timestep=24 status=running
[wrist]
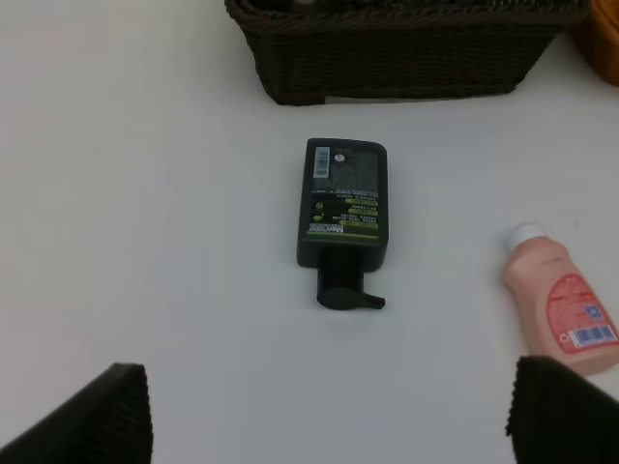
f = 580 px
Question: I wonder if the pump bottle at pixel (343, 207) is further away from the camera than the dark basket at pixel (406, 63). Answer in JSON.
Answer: {"value": false}

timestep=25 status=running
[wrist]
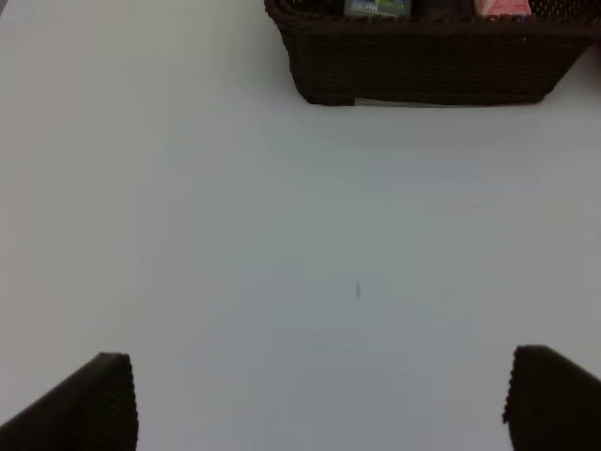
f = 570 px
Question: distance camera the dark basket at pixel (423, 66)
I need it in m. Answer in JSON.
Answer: {"value_m": 0.488}

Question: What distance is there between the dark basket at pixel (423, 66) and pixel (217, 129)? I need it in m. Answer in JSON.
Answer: {"value_m": 0.185}

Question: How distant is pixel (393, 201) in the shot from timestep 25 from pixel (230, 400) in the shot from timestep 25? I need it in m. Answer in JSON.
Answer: {"value_m": 0.206}

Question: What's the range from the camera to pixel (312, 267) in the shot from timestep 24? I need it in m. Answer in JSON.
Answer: {"value_m": 0.427}

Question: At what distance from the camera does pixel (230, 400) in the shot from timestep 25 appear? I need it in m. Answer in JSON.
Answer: {"value_m": 0.367}

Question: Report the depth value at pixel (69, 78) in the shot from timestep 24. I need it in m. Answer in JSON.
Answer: {"value_m": 0.527}

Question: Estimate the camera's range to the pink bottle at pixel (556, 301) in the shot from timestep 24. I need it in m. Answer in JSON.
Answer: {"value_m": 0.388}

